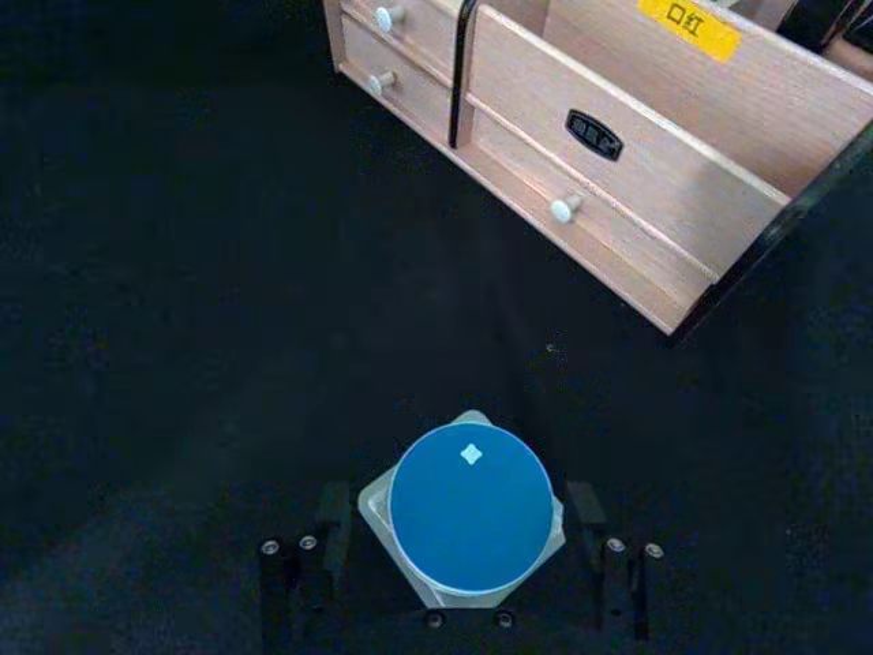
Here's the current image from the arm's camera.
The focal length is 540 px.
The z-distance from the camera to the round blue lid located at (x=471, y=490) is 17.2 centimeters.
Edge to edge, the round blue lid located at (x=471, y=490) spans 5.2 centimeters.
